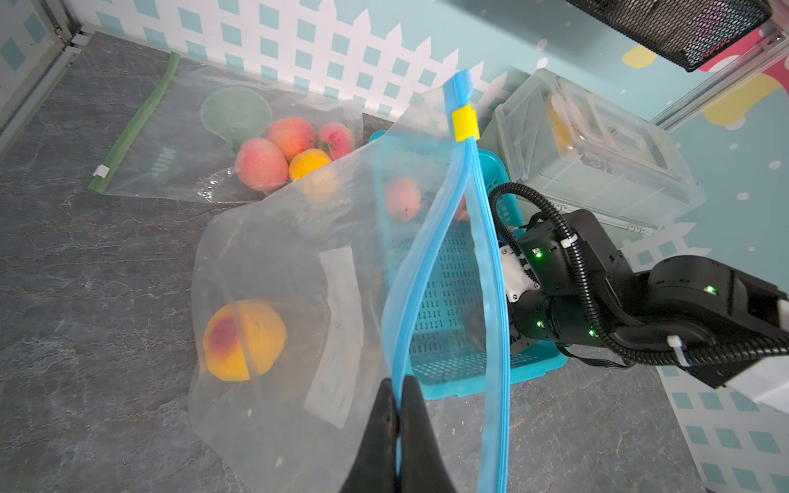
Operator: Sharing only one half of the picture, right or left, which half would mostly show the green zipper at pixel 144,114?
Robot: left
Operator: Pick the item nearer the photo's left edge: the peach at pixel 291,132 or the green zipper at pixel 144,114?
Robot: the green zipper
